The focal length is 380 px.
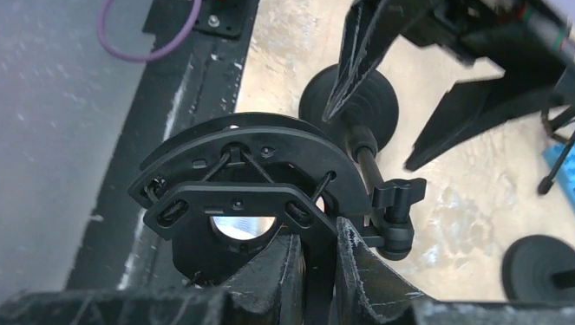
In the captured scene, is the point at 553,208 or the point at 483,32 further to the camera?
the point at 553,208

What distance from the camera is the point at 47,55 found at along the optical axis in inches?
17.99

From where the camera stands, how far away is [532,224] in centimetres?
42.1

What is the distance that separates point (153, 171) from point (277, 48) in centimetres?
39.8

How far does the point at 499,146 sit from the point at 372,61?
0.334m

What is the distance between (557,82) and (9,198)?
45.8cm

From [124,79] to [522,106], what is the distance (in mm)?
408

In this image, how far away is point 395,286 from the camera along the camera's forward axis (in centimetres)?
8.3

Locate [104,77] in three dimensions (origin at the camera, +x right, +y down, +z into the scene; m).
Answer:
(-0.206, -0.096, 0.451)

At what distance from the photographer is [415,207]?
0.418 meters

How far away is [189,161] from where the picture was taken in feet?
0.442

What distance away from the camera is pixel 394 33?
0.672ft

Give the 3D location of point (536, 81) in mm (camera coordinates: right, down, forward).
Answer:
(137, -45, 197)

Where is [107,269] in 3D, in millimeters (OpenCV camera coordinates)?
(-166, 100, 361)

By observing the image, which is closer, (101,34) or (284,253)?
(284,253)

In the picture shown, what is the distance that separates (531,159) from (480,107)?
0.303 meters

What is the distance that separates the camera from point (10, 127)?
0.414 m

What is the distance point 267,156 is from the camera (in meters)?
0.137

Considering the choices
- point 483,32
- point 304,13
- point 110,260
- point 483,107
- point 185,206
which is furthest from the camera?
point 304,13

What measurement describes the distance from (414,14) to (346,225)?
0.121m

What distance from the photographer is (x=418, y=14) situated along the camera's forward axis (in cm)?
18.8

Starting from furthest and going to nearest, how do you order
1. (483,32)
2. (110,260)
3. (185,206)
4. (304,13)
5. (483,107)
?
(304,13) > (110,260) > (483,107) > (483,32) > (185,206)

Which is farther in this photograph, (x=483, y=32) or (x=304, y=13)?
(x=304, y=13)
